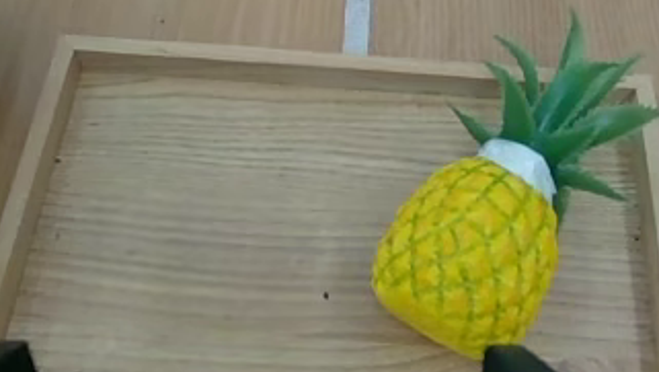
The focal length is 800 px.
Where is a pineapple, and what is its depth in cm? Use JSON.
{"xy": [464, 259], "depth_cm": 25.6}
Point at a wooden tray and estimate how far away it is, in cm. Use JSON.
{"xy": [206, 198], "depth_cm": 32.8}
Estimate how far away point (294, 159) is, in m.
0.339
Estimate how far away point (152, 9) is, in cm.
39.0
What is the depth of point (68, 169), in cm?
33.4
